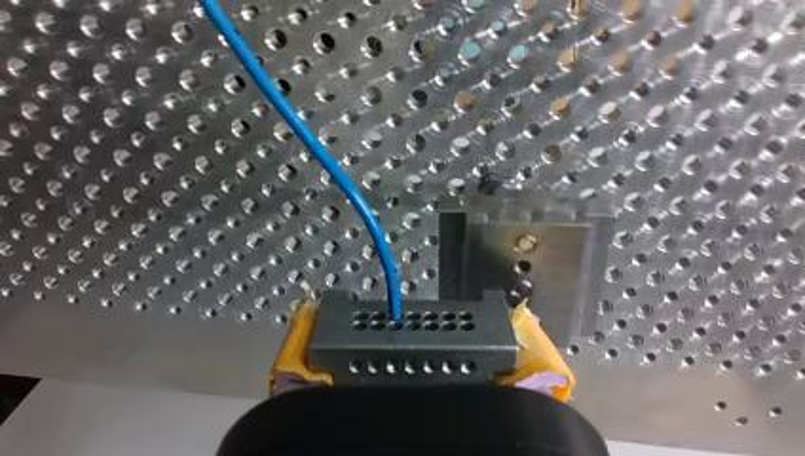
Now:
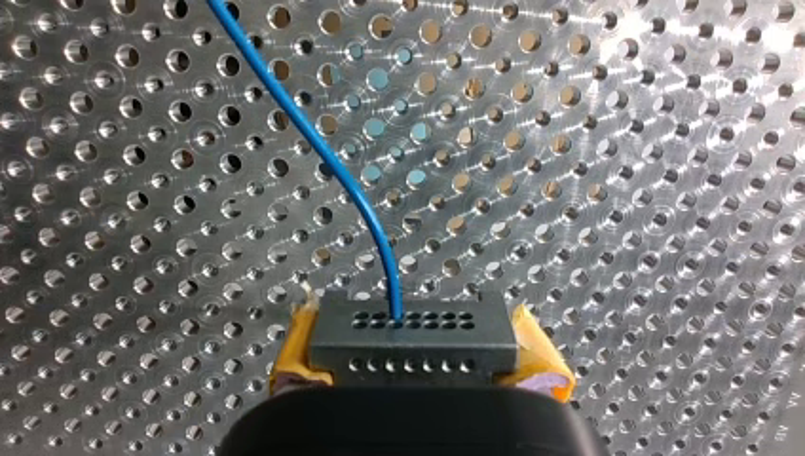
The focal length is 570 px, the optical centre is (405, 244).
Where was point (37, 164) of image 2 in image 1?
[138, 48]
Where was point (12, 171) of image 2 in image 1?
[116, 56]
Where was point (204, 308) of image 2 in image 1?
[302, 192]
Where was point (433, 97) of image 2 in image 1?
out of view
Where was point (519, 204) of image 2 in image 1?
[632, 84]
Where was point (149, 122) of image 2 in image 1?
[242, 1]
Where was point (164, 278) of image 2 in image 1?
[264, 162]
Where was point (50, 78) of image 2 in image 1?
out of view
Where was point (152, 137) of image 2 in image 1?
[246, 17]
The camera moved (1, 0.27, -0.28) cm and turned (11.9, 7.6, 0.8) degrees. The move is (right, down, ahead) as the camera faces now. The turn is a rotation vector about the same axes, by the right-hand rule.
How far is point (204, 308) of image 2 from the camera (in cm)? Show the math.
Same point in image 1: (302, 192)
Lens distortion: small
Without the rotation = (302, 192) rotated by (-11.9, -7.6, -0.8) degrees = (221, 313)
Parallax in x = 221 − 204 = 17 px
Pixels from centre = 221 − 405 = -184 px
Depth = (focal length × move right − pixels from centre × move ahead) ÷ parallax = (570 × 1 − (-184) × (-0.28)) ÷ 17 = (570 − 51.52) ÷ 17 = 518.48 ÷ 17 = 30.5 cm
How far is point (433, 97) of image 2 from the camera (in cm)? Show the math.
Same point in image 1: out of view, so can't triangulate
Depth by eye ≈ 27.1 cm
